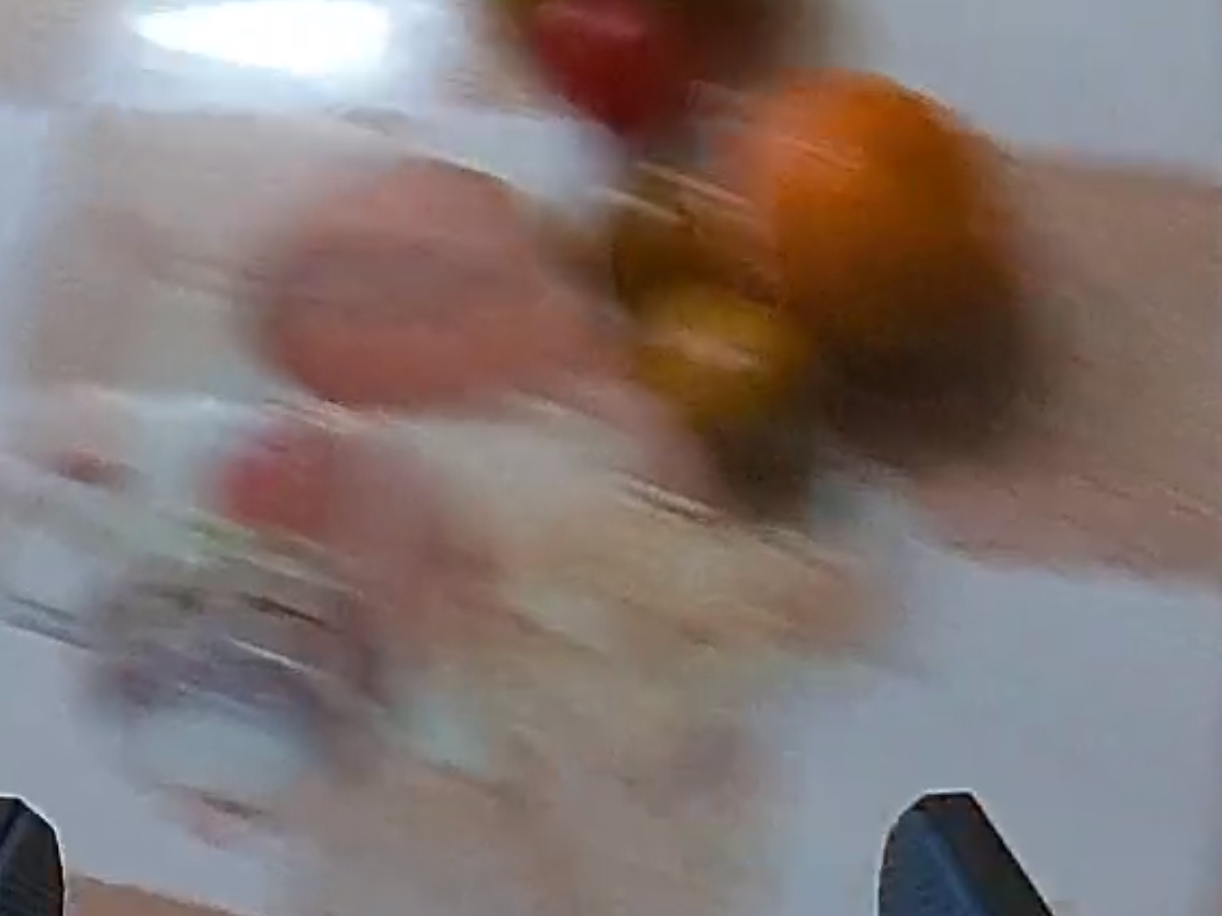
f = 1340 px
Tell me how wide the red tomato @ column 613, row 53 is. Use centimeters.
2.6
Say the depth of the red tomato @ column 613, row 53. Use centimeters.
18.8
